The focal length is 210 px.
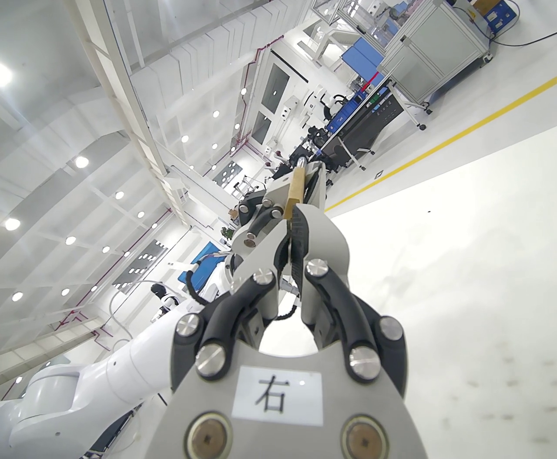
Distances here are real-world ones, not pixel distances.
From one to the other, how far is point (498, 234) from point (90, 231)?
5.42 metres

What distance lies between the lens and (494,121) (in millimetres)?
1311

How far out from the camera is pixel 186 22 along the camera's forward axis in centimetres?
288.4

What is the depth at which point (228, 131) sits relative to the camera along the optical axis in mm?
5760

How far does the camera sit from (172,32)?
9.271 feet

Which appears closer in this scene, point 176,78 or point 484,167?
point 484,167

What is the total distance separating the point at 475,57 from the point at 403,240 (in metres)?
2.79

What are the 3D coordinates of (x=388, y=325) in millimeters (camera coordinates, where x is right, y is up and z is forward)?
(36, -36, 68)

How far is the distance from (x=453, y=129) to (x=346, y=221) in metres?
1.82

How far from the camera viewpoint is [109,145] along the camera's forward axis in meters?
3.08

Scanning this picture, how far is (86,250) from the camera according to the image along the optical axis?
4048 millimetres

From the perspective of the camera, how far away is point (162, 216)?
577.5 centimetres

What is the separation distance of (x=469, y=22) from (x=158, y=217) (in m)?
6.79

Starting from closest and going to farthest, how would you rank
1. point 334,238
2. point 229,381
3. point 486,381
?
point 229,381, point 334,238, point 486,381

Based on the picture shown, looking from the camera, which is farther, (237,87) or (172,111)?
(237,87)

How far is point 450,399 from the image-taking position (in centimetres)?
16.2

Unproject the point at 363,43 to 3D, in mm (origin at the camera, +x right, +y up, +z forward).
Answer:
(1332, 2846, 3263)

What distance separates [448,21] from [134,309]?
23.676 feet

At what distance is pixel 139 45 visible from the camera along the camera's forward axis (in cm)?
257.0

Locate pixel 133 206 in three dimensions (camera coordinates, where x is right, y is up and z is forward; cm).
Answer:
(-338.1, 25.7, 460.2)

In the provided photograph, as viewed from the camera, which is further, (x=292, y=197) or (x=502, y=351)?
(x=502, y=351)

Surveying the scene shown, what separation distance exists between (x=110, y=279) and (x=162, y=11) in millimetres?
5668

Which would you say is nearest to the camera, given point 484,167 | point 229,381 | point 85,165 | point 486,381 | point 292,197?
point 229,381
